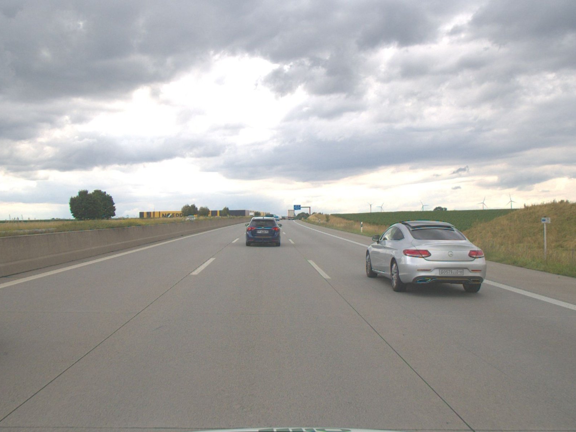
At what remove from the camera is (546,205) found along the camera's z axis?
63.0m

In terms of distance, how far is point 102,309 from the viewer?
9311mm

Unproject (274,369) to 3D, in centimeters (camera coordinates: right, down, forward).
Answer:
(-13, 145, 578)

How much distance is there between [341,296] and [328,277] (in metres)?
3.51

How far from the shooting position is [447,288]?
10.1m

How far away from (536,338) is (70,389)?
5688mm

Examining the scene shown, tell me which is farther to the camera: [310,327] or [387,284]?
[387,284]

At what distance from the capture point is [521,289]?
1259 centimetres

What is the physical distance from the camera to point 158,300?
10.5m

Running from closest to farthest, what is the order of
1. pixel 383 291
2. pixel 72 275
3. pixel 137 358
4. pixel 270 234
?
pixel 137 358, pixel 383 291, pixel 72 275, pixel 270 234

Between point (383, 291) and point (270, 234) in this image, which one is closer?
point (383, 291)

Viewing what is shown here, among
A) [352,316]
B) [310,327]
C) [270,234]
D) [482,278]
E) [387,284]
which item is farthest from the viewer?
[270,234]

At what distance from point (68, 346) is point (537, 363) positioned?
5.25 meters

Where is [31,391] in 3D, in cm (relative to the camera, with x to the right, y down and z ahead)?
(-222, 146, 500)

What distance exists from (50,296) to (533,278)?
11452 mm

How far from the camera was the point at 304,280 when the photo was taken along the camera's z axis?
1404 cm

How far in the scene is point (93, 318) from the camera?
8619 mm

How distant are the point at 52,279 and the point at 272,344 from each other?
849 cm

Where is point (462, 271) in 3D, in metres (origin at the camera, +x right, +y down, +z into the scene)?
(2.98, 0.91, 10.00)

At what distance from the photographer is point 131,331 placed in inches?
298

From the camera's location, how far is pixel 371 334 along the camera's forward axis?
7.62 metres

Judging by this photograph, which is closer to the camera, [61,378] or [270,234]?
[61,378]

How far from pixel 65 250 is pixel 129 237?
8.74 metres
